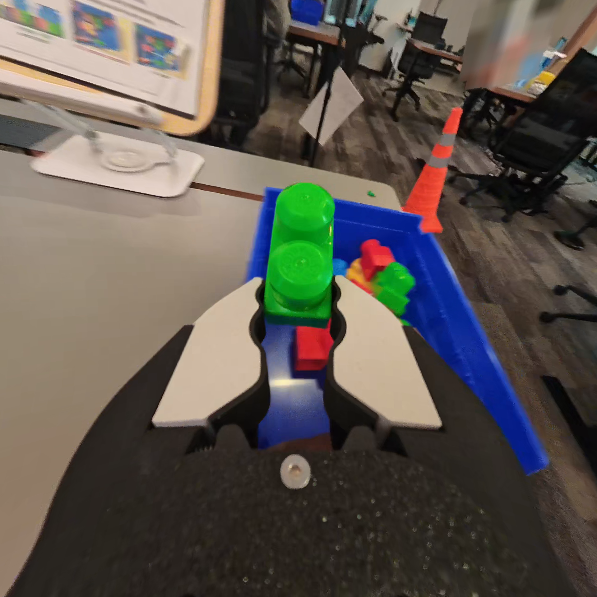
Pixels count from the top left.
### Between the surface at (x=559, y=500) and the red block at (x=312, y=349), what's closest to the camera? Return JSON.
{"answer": "red block at (x=312, y=349)"}

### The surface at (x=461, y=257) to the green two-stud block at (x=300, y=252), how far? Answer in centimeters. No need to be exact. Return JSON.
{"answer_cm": 206}

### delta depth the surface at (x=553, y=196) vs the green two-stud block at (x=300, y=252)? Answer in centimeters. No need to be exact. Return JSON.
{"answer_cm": 278}

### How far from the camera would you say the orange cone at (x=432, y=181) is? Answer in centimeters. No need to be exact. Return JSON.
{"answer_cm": 158}

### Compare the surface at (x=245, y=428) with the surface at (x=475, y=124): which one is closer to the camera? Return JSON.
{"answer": "surface at (x=245, y=428)"}

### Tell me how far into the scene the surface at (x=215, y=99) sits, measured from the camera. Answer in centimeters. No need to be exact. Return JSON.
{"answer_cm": 32}

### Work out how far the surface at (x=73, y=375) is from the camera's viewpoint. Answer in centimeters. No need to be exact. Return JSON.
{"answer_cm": 23}

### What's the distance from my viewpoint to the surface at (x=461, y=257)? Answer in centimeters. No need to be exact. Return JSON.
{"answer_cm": 178}

